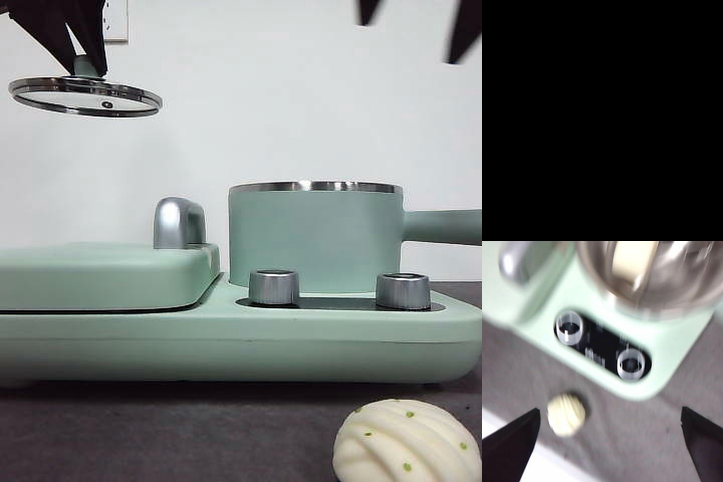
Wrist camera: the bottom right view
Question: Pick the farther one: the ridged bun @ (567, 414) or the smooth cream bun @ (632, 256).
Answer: The ridged bun lies farther out.

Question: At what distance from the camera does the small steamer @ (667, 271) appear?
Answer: About 23.4 cm.

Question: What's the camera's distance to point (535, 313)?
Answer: Depth: 28.1 cm.

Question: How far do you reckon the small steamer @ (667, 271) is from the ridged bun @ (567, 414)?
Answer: Estimated: 22.5 cm.

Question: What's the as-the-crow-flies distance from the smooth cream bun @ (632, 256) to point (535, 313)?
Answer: They're about 13.6 cm apart.

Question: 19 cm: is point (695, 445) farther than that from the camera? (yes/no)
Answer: no

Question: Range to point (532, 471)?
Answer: The camera is 36.3 cm from point (532, 471).

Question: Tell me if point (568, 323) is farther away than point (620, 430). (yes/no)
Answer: no

